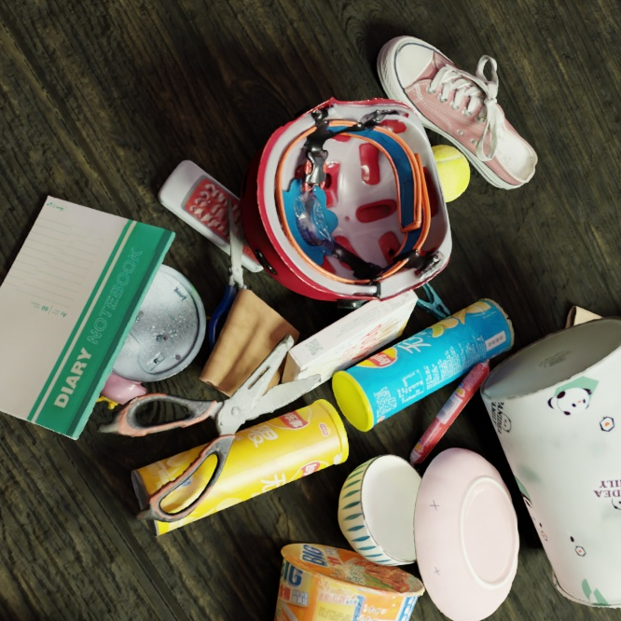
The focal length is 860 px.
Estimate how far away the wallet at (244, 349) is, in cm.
88.1
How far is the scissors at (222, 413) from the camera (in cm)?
81.4
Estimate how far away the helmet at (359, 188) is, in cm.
88.3
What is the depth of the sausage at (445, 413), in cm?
97.3
